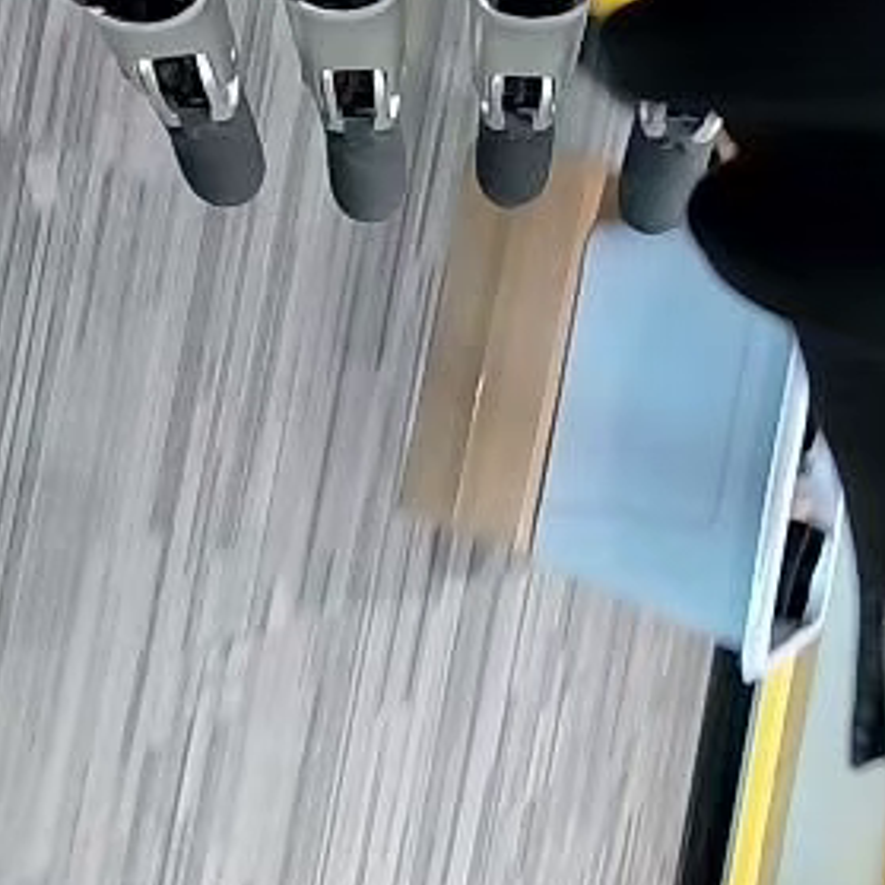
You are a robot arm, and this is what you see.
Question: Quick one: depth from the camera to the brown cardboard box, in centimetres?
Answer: I'd say 104.5 cm.

